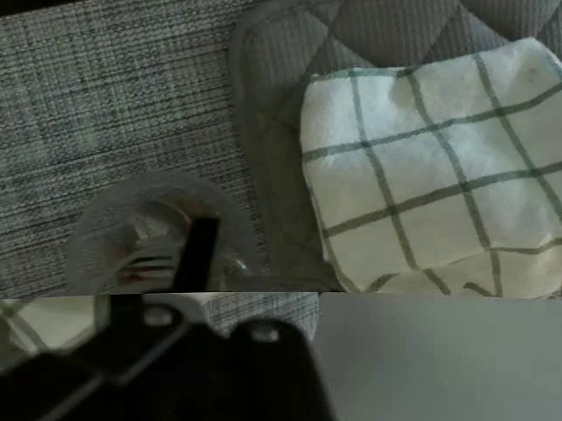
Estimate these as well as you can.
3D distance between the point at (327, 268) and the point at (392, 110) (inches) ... 3.7
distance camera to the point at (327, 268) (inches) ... 14.1
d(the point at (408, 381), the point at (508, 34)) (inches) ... 8.4
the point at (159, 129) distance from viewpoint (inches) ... 12.9
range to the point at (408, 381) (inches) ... 15.8
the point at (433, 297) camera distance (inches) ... 13.1
